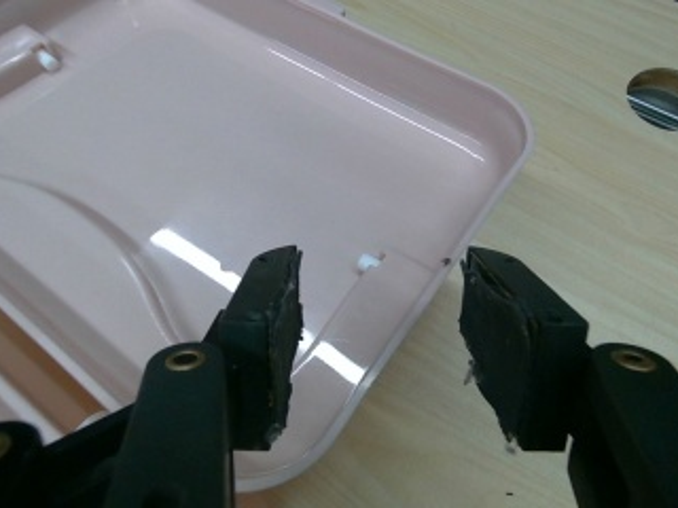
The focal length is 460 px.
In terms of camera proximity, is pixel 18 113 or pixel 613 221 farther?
pixel 613 221

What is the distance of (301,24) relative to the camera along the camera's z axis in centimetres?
20.5

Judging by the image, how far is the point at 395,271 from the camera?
5.73 inches

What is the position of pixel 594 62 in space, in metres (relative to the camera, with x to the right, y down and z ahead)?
(0.167, -0.126, 0.298)

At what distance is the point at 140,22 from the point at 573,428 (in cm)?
24.8

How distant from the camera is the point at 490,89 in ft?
0.56

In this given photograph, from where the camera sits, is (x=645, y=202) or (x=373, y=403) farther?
(x=645, y=202)

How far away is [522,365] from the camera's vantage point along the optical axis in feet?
0.24

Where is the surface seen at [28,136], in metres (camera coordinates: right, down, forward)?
(-0.128, -0.049, 0.190)

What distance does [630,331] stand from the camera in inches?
8.95

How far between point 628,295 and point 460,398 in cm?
10.4

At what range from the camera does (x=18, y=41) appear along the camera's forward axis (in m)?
0.20

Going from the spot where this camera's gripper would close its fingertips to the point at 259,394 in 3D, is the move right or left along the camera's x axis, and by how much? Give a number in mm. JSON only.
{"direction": "left", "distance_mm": 22}

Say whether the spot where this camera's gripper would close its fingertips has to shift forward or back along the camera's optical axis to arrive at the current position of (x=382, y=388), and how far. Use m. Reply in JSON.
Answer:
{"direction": "forward", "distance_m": 0.113}

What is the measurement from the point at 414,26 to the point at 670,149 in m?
0.18

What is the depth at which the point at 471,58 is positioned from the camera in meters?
0.30

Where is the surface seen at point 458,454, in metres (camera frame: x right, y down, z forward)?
(0.055, 0.092, 0.211)

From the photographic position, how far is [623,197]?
25.7 centimetres

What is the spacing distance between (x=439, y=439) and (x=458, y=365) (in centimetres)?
3.6

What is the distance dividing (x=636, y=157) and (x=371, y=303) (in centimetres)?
22.0

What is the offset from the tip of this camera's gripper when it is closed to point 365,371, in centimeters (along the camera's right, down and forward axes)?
(-0.2, 2.6, 1.5)

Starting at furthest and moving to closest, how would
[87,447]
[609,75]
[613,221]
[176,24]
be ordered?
[609,75] → [613,221] → [176,24] → [87,447]

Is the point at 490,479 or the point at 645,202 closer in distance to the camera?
the point at 490,479

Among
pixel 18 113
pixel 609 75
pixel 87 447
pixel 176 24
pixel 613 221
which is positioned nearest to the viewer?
pixel 87 447

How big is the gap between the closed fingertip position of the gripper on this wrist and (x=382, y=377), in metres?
0.13

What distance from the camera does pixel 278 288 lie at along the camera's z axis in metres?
0.08

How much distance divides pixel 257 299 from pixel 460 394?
0.17m
